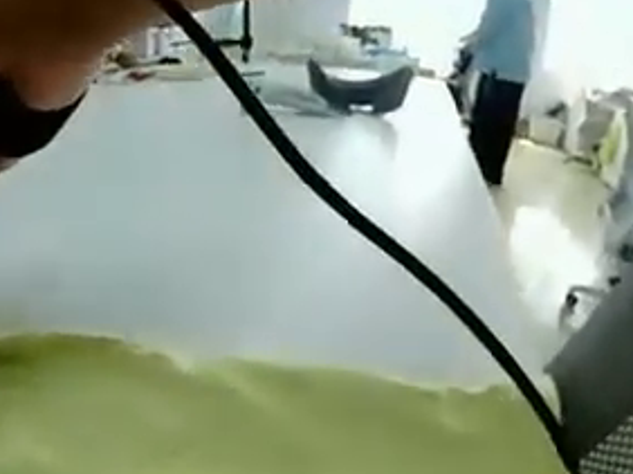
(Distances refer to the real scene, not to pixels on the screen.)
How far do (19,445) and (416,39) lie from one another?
516.6cm

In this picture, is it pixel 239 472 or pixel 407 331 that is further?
pixel 407 331

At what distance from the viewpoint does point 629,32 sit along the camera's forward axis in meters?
4.153

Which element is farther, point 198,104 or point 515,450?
point 198,104

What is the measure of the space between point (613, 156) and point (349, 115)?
13.436ft

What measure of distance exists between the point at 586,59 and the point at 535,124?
1053 millimetres

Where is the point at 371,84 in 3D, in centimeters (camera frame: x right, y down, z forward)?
(8.8, -25.5, 75.8)

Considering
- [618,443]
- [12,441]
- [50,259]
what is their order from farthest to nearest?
1. [50,259]
2. [618,443]
3. [12,441]

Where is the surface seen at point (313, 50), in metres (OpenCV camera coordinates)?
(-0.028, -1.426, 3.435)

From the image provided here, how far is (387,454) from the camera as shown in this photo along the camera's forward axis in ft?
0.451

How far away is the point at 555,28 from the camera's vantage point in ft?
15.499

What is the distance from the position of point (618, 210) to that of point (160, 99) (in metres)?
1.517

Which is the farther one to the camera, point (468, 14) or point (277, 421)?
point (468, 14)

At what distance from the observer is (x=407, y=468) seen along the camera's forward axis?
133 millimetres

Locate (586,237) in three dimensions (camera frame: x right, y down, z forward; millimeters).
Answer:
(1660, -64, 2614)

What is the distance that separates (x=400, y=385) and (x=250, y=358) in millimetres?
59

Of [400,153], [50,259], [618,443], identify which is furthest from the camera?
[400,153]

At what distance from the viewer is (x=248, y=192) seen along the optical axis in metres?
0.360

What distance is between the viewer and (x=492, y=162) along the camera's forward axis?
3109mm

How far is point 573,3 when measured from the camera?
4517 mm

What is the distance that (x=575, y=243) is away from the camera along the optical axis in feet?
8.217

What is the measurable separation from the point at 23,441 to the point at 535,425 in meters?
0.182

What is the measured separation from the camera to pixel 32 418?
0.448 ft
